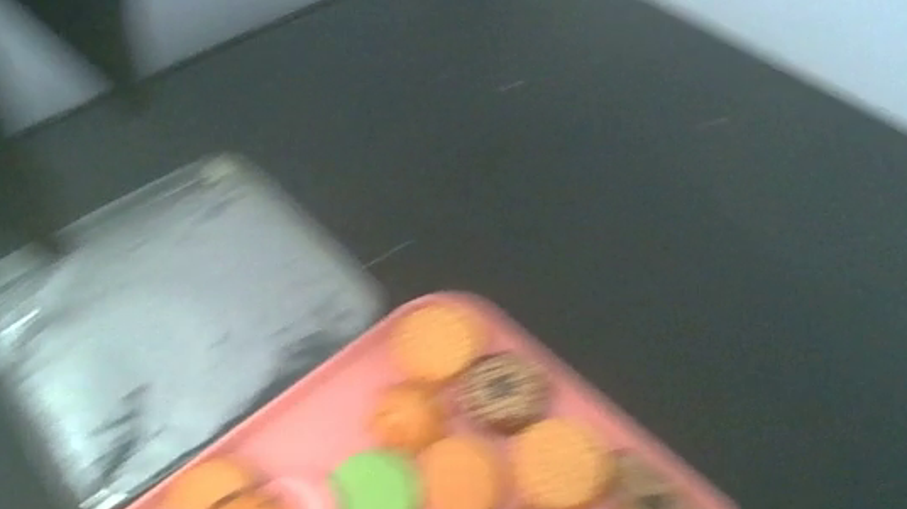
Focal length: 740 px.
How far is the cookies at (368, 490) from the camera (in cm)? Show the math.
Actual span ≈ 4.1 cm
Edges: (334, 490), (420, 490)
Apparent span = 420 − 334 = 86 px
Distance from the camera = focal length × actual span ÷ apparent span = 740 × 4.1 ÷ 86 = 35.3 cm
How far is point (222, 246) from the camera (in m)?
0.454
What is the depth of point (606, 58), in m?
0.602
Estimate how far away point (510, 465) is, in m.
0.362
